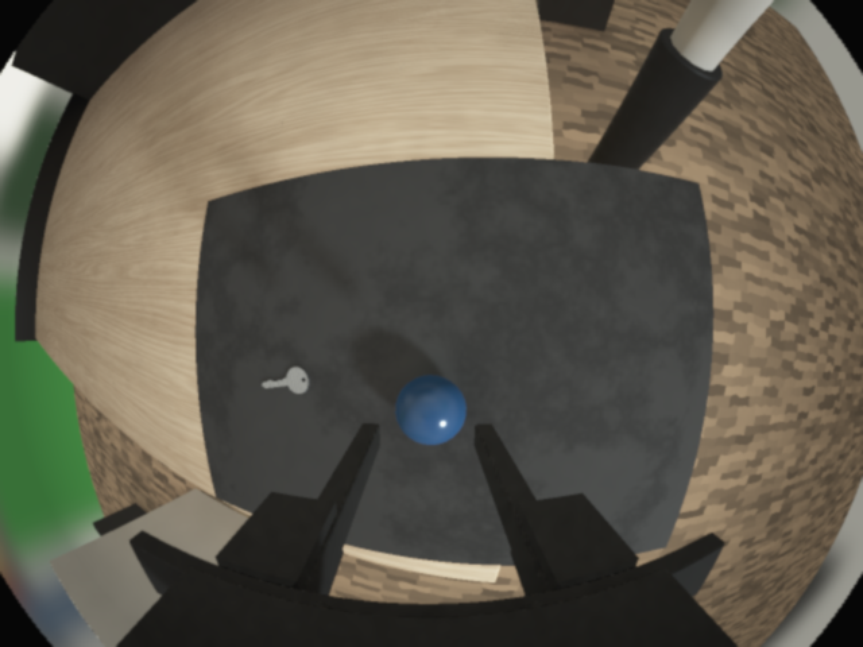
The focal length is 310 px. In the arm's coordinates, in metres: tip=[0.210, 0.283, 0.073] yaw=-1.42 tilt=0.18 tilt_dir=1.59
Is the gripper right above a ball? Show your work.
Ball: pixel (430, 410)
Spot straight below the gripper: (439, 411)
Error right in the image ~ -0.005 m
Error up in the image ~ 0.001 m
Image right, in the arm's axes = (cos(yaw), sin(yaw)) = (cos(-1.42), sin(-1.42)) = (0.150, -0.989)
Image up, in the arm's axes = (-sin(yaw), cos(yaw)) = (0.989, 0.150)
Move = error right * image right + error up * image up = -0.005 * (0.150, -0.989) + 0.001 * (0.989, 0.150) = (0.000, 0.005) m
New position = tip + move = (0.210, 0.283) + (0.000, 0.005) = (0.210, 0.288) m
Distance to move = sqrt(0.000**2 + 0.005**2) = 0.005 m
Lined up (within 0.02 m)? 0.005 < 0.02, so yes
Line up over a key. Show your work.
Key: pixel (293, 380)
Spot straight below the gripper: (439, 411)
Error right in the image ~ -0.133 m
Error up in the image ~ 0.003 m
Image right, in the arm's axes = (cos(yaw), sin(yaw)) = (cos(-1.42), sin(-1.42)) = (0.150, -0.989)
Image up, in the arm's axes = (-sin(yaw), cos(yaw)) = (0.989, 0.150)
Move = error right * image right + error up * image up = -0.133 * (0.150, -0.989) + 0.003 * (0.989, 0.150) = (-0.017, 0.132) m
New position = tip + move = (0.210, 0.283) + (-0.017, 0.132) = (0.193, 0.415) m
Distance to move = sqrt((-0.017)**2 + 0.132**2) = 0.133 m
Already lined up (within 0.02 m)? 0.133 >= 0.02, so no
